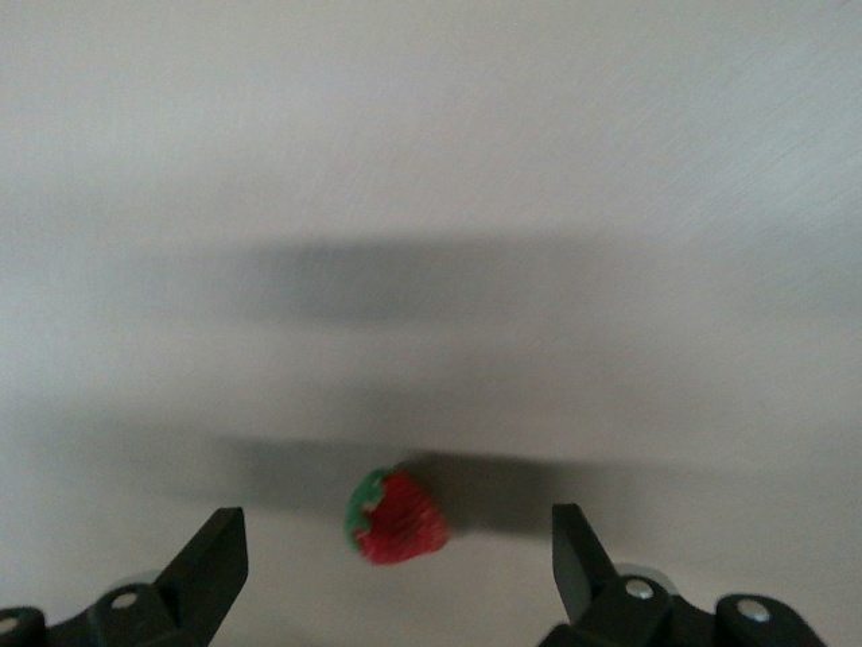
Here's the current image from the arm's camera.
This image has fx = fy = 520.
The strawberry — depth? Report lengths in cm.
About 18 cm.
need width of the strawberry
Report lengths in cm.
About 3 cm.
